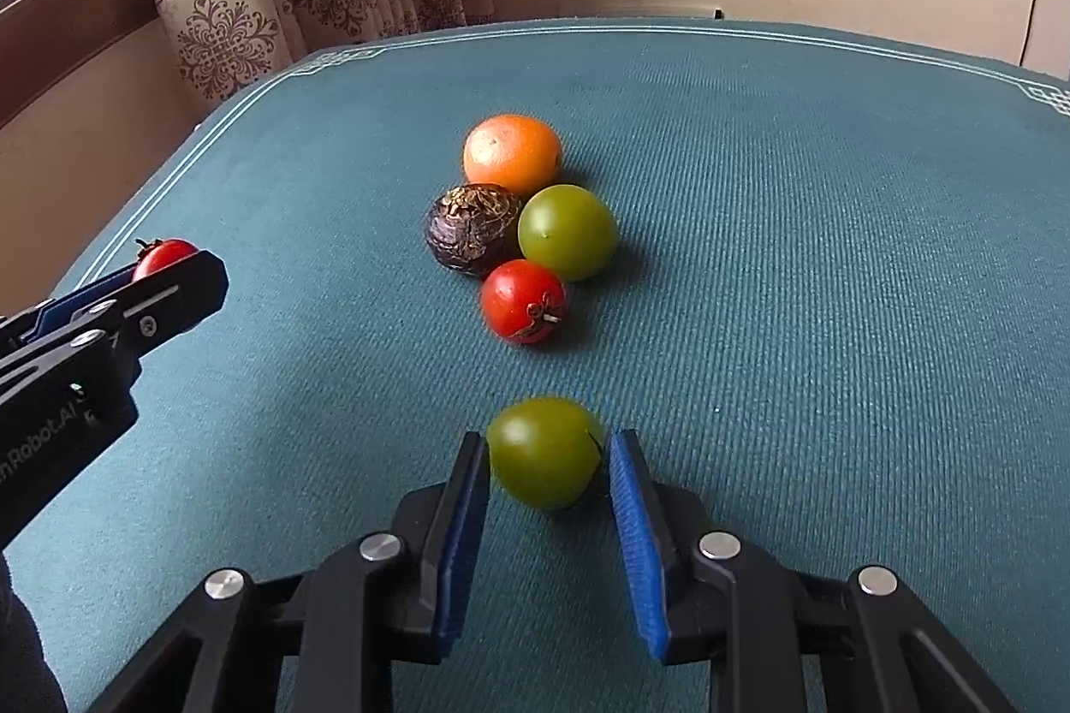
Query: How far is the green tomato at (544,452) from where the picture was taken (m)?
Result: ~0.117 metres
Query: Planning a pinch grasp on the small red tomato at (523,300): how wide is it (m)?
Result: ~0.027 metres
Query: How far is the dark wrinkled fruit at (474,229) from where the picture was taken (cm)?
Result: ~19.0 centimetres
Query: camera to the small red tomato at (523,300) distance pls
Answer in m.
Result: ~0.162 metres
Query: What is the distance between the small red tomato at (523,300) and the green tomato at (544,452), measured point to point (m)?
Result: ~0.058 metres
